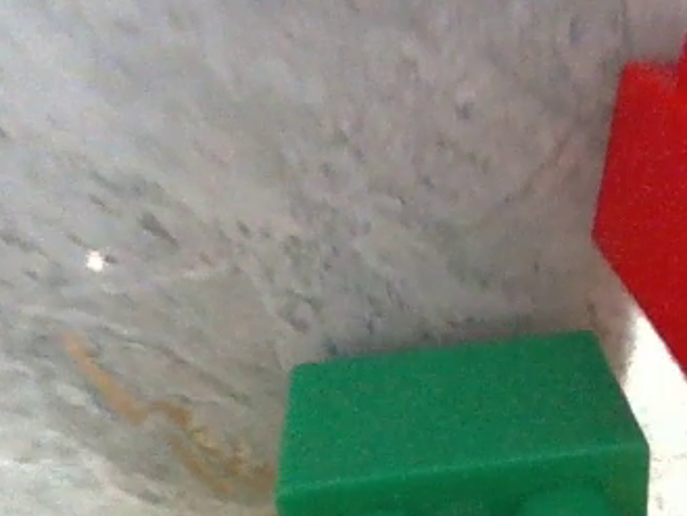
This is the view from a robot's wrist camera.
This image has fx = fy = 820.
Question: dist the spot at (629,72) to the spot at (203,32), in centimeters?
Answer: around 3.9 centimeters

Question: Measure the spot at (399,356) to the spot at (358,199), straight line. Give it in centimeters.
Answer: around 1.7 centimeters

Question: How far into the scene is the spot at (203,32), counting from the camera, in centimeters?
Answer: around 7.4 centimeters

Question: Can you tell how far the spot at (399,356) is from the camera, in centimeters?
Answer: around 8.4 centimeters

